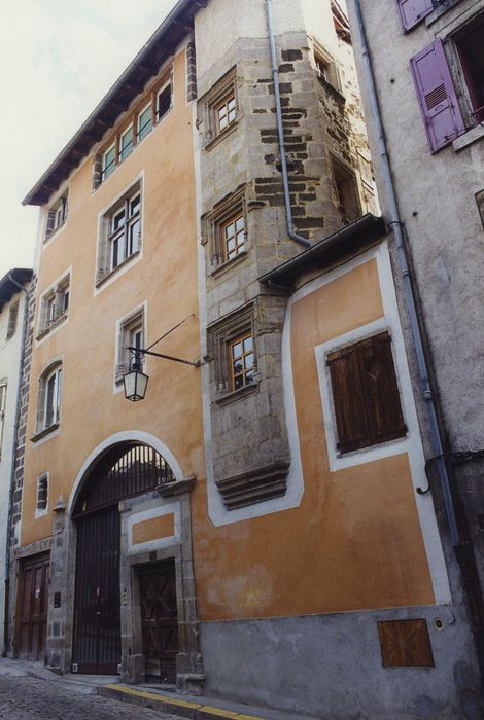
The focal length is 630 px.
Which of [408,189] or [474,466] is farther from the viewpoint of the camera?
[408,189]

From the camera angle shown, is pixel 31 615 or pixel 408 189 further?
pixel 31 615

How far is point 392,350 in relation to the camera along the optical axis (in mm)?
7781

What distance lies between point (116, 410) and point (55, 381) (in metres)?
4.20

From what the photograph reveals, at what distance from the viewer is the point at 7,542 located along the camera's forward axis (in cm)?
1588

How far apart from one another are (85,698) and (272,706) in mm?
3461

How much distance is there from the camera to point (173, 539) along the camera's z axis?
1025 centimetres

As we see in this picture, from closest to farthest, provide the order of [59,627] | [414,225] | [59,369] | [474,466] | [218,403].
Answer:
[474,466] < [414,225] < [218,403] < [59,627] < [59,369]

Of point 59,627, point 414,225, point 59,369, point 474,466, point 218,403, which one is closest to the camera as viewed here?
point 474,466

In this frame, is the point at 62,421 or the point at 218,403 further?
the point at 62,421

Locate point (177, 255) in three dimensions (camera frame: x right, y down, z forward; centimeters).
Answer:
(-123, -200, 1209)

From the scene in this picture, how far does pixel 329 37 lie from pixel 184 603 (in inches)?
445

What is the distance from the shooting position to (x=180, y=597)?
9719mm

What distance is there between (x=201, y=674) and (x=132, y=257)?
830 centimetres

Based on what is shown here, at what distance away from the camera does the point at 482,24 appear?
825cm

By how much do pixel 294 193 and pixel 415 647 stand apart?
23.2 ft

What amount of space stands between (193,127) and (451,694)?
35.4ft

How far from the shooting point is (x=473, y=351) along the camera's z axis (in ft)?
22.9

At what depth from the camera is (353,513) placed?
762 cm

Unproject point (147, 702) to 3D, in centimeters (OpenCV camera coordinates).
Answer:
(-133, 484, 895)

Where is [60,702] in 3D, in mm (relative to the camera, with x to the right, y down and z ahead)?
(-2678, 5046, 9320)

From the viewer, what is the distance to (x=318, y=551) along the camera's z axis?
312 inches

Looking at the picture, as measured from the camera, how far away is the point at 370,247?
845 centimetres
